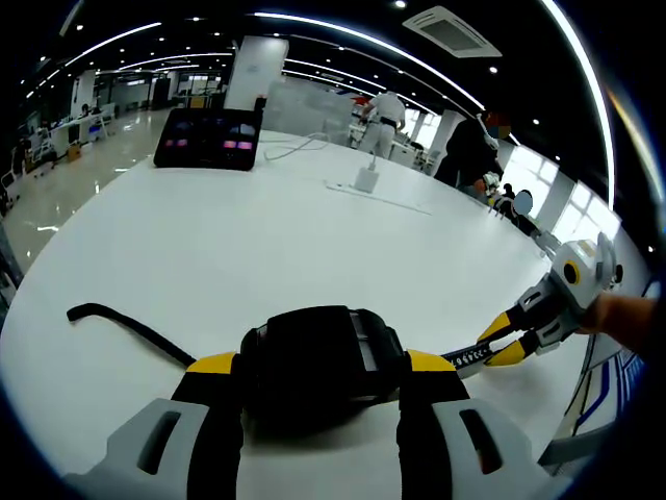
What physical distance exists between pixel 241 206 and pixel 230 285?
0.157m

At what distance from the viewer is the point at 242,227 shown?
10.74 inches

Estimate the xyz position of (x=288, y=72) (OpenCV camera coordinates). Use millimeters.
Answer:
(-1099, -5129, 4600)

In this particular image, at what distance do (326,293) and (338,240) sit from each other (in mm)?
104

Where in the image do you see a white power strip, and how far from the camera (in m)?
[366,182], 0.471 m

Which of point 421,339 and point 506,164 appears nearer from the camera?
point 421,339

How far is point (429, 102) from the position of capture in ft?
15.734

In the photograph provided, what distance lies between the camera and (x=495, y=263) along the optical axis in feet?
1.479

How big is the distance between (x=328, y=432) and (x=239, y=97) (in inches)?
186.22

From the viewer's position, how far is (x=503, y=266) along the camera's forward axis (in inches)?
18.05

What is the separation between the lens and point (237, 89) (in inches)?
121.73

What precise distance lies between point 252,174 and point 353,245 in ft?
0.884

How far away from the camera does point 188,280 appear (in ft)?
0.605

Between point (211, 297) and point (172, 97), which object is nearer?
point (211, 297)

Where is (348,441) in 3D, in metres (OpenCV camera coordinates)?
(0.015, 0.135, 0.115)

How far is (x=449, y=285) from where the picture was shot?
0.298 meters

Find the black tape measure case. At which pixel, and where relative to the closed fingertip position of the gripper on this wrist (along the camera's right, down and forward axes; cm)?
(321, 359), offset (-0.6, -1.7, -3.7)

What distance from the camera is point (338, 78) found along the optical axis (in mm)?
4852
